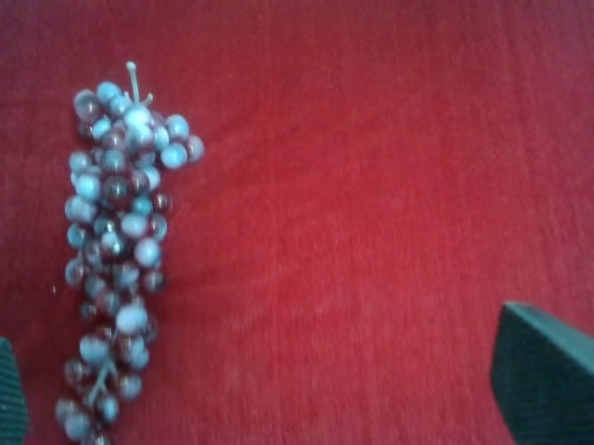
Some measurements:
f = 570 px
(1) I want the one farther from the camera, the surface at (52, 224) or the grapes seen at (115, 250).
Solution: the surface at (52, 224)
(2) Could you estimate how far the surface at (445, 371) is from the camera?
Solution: about 38.1 cm
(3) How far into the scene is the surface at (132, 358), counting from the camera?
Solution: about 36.2 cm
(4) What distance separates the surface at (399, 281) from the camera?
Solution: about 40.1 cm
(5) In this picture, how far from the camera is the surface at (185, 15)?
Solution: about 47.7 cm
